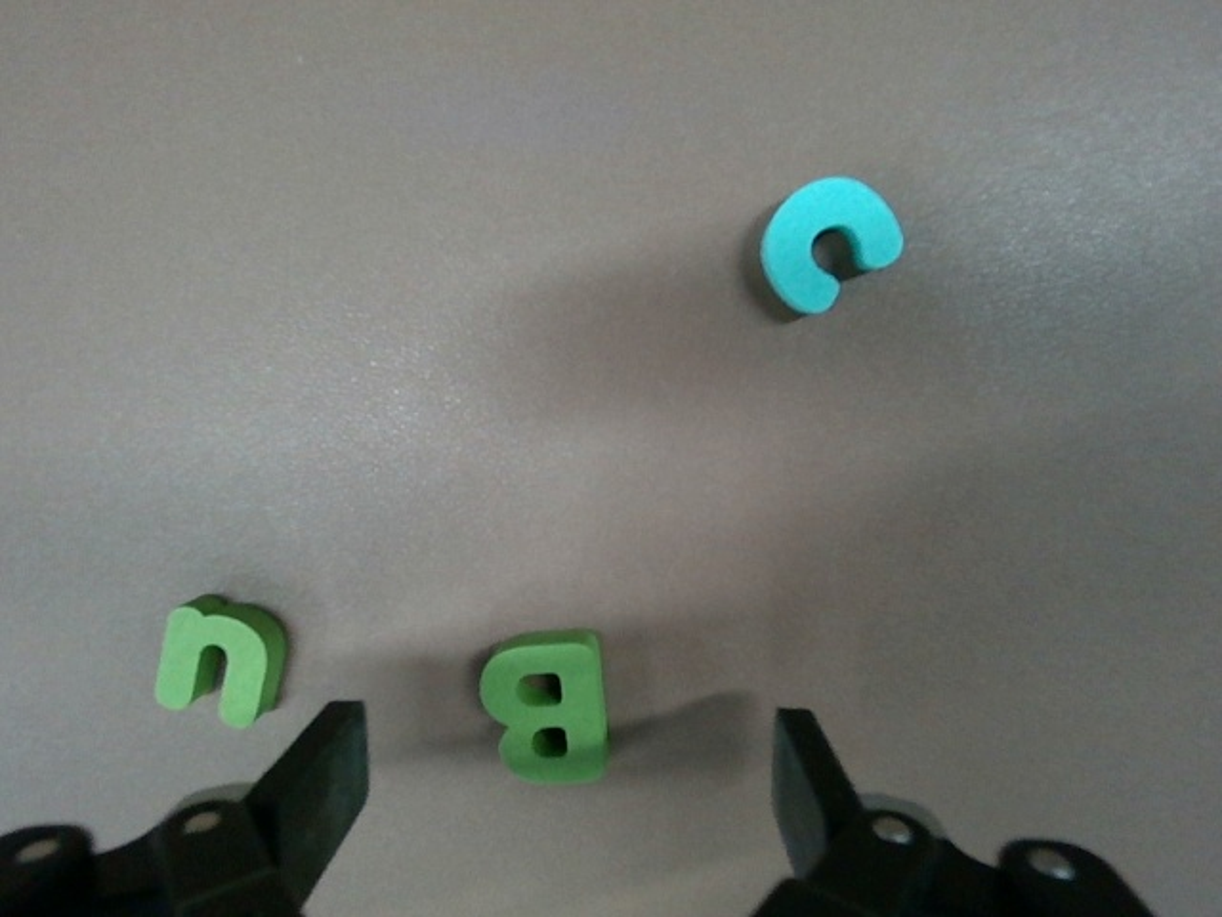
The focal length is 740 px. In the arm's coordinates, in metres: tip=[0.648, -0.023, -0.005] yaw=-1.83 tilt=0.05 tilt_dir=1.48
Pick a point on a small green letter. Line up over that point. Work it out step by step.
Small green letter: at (541, 682)
Where the gripper would land: (570, 746)
Gap right in the image ≈ -0.005 m
Gap up in the image ≈ 0.016 m
Image right, in the arm's axes = (cos(yaw), sin(yaw)) = (cos(-1.83), sin(-1.83)) = (-0.256, -0.967)
Image up, in the arm's axes = (-sin(yaw), cos(yaw)) = (0.967, -0.256)
Move = gap right × image right + gap up × image up = -0.005 × (-0.256, -0.967) + 0.016 × (0.967, -0.256) = (0.017, 0.001) m
Goal = tip + move = (0.648, -0.023) + (0.017, 0.001) = (0.665, -0.022) m
Distance to move = √(0.017² + 0.001²) = 0.017 m
Lined up before moving (within 0.02 m)? 0.017 < 0.02, so yes
